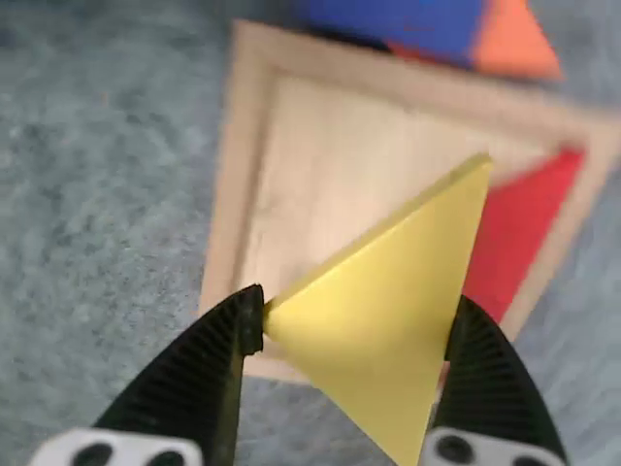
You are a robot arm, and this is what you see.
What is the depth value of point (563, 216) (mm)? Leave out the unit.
167
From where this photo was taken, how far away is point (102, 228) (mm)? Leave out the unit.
156
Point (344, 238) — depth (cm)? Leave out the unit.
16.3
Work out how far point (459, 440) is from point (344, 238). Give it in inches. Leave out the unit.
3.7
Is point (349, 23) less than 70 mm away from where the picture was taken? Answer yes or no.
No.
